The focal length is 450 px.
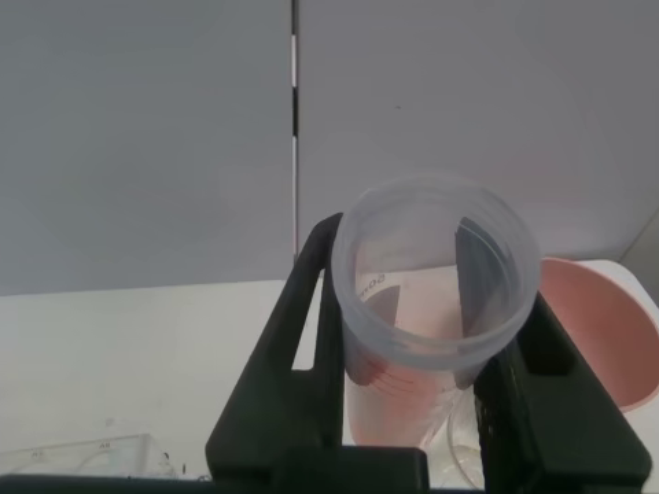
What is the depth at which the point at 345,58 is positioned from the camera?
30.7cm

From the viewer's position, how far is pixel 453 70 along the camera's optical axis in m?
0.322

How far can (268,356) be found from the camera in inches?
3.23

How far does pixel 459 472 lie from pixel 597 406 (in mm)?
307

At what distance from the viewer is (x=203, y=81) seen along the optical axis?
1.018 feet

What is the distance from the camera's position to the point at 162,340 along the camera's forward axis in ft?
1.348

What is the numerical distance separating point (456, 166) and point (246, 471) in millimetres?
361

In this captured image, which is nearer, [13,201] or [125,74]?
[125,74]

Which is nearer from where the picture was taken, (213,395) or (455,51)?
(455,51)

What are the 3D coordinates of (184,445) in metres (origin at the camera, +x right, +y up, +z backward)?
(-0.110, -0.152, -0.348)

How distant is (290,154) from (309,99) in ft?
0.161

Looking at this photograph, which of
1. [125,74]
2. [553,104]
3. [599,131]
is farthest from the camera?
[599,131]

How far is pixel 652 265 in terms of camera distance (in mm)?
546

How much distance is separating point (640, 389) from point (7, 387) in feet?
1.669

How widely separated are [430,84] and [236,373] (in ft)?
0.936

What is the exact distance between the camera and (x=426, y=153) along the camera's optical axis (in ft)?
1.223

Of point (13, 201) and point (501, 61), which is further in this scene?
point (13, 201)

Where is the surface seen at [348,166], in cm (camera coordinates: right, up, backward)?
(1.6, 6.7, -37.5)

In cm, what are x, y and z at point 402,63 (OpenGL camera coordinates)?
(5.3, 13.0, -31.4)

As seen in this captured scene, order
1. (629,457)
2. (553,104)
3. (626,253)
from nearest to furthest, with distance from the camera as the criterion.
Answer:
1. (629,457)
2. (553,104)
3. (626,253)

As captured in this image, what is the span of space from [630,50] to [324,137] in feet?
0.810

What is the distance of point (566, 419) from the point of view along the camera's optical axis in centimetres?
6.7

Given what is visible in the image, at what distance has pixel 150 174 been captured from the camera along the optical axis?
1.180 ft
